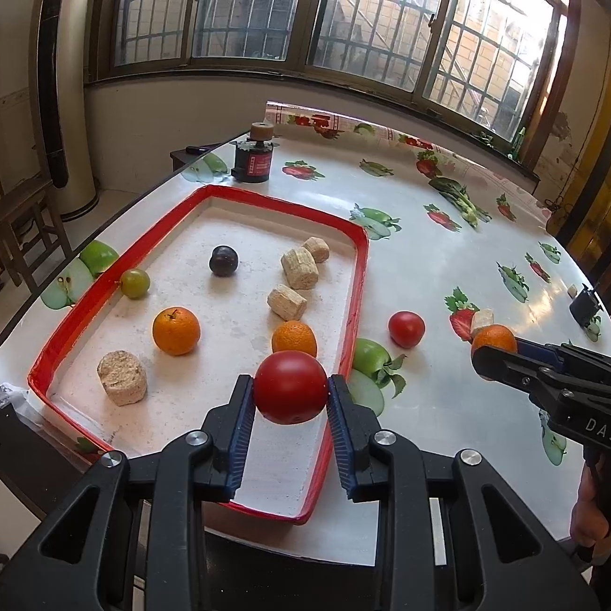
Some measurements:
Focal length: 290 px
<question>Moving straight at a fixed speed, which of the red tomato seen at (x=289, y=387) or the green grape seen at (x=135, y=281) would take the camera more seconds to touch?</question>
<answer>the green grape</answer>
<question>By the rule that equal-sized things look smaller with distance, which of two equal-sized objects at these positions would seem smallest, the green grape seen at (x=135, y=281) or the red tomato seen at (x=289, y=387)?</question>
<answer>the green grape</answer>
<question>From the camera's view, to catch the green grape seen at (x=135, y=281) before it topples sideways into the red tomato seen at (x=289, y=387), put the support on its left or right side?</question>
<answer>right</answer>
